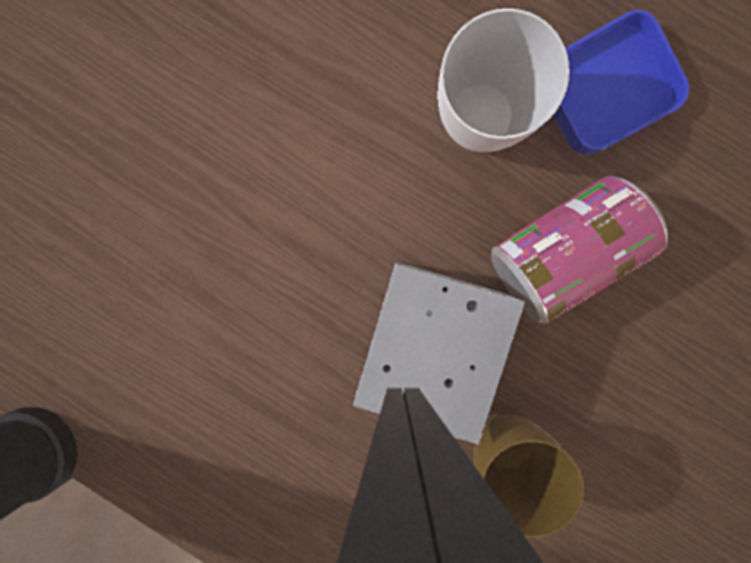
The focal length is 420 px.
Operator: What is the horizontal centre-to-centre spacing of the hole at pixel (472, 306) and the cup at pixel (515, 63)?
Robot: Around 159 mm
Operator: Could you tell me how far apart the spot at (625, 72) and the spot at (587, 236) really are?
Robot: Around 169 mm
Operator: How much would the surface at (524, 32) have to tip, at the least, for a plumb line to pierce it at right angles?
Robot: Around 88°
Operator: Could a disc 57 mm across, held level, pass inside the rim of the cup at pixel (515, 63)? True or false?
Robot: True
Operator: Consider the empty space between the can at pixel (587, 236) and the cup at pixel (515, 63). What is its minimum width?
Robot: Around 61 mm
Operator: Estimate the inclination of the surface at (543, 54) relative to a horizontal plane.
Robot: Around 87°
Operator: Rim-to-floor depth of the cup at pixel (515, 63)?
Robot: Around 85 mm
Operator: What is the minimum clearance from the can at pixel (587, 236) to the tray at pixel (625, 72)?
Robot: Around 28 mm
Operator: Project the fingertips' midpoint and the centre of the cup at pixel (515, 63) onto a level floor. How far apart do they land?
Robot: Around 179 mm
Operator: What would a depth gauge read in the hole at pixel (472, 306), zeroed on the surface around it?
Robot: Around 10 mm
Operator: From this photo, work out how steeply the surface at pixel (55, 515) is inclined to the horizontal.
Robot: Around 90°
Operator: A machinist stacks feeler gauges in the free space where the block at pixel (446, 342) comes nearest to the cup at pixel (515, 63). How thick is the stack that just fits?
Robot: Around 101 mm
